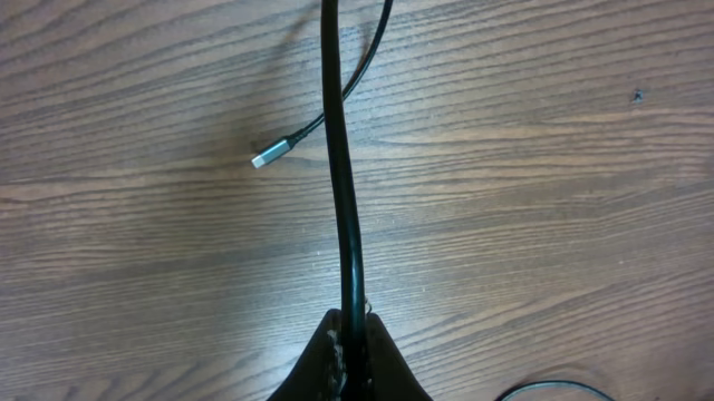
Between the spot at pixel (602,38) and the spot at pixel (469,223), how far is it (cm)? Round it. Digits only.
18
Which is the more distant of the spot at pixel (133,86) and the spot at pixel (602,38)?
spot at pixel (602,38)
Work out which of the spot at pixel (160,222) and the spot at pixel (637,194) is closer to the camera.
spot at pixel (160,222)
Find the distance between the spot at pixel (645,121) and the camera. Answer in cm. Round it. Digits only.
31
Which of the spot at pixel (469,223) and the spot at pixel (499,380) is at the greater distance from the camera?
spot at pixel (499,380)
